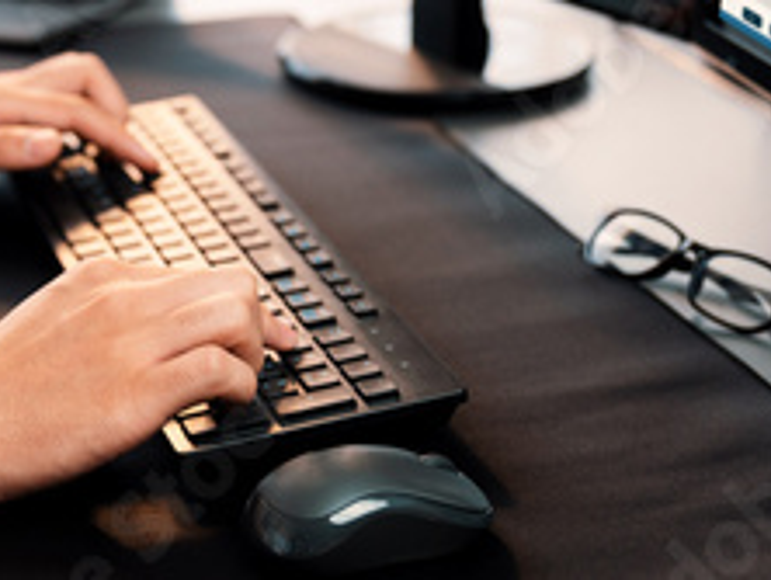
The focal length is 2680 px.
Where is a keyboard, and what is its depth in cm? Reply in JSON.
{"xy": [265, 241], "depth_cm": 134.7}
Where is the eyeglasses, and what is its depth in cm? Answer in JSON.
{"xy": [710, 272], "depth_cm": 133.7}
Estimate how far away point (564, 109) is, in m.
1.560
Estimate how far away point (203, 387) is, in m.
1.176
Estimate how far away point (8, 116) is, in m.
1.470
